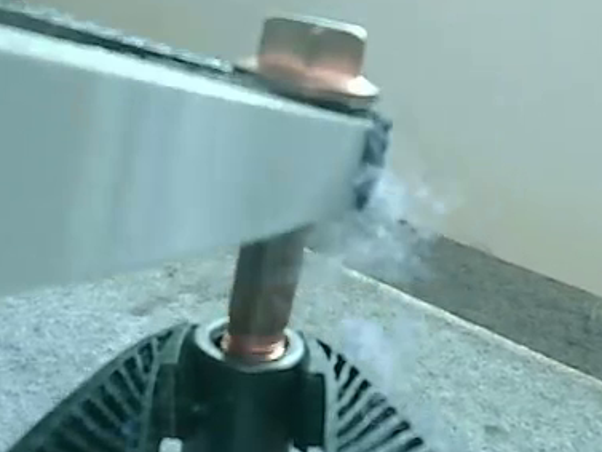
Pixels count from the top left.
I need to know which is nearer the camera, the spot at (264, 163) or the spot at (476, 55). spot at (264, 163)
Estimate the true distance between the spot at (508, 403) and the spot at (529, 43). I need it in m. 0.228
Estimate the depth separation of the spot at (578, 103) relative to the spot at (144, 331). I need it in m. 0.080
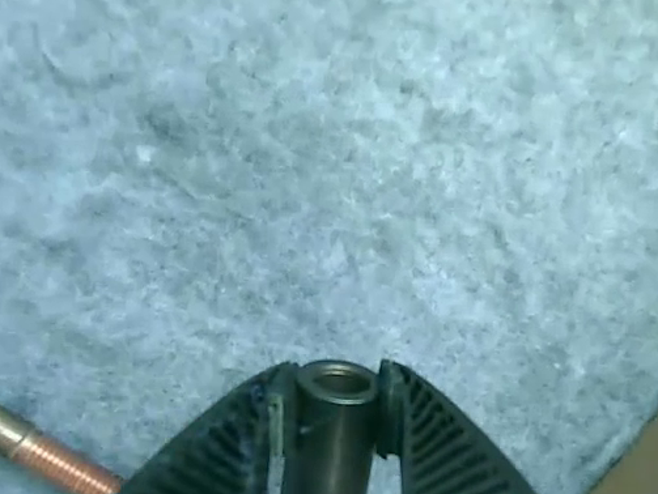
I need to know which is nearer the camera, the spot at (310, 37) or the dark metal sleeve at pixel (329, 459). dark metal sleeve at pixel (329, 459)
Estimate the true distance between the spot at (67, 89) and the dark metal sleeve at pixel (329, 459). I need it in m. 0.106
